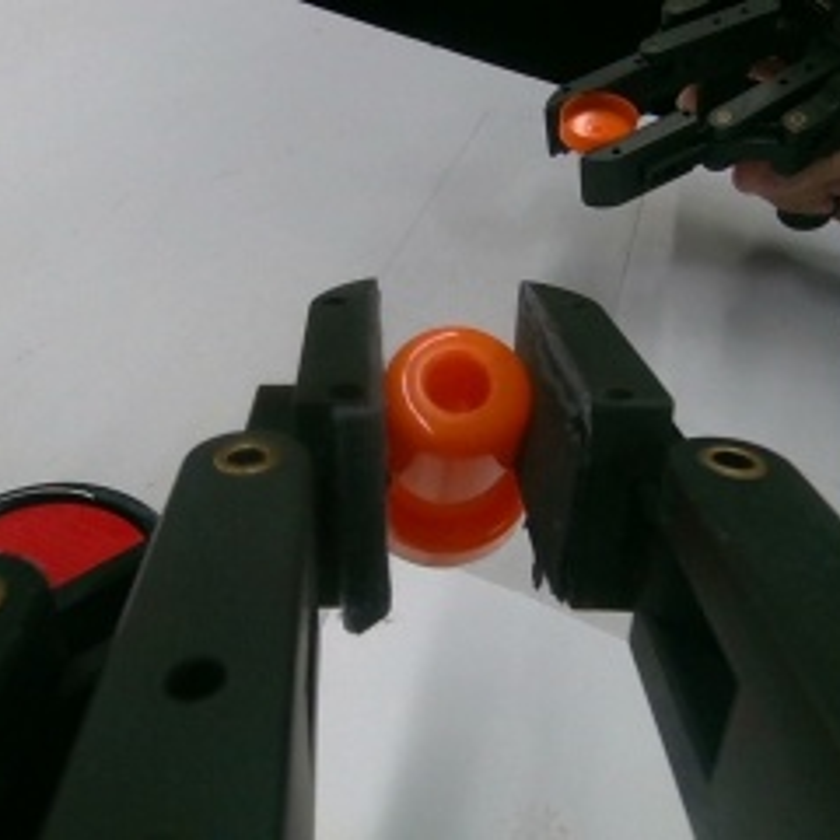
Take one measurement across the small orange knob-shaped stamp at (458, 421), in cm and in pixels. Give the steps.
True span ≈ 3.2 cm
Edges: (458, 327), (458, 561)
Span in the image = 561 − 327 = 234 px
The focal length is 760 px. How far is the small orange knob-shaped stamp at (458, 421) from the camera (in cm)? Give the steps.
Depth = focal length × true span ÷ span in the image = 760 × 3.2 ÷ 234 = 10.4 cm
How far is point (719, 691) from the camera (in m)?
0.070
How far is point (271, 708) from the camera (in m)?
0.048
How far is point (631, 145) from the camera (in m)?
0.251
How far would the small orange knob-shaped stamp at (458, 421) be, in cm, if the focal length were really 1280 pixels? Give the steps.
Depth = focal length × true span ÷ span in the image = 1280 × 3.2 ÷ 234 = 17.5 cm
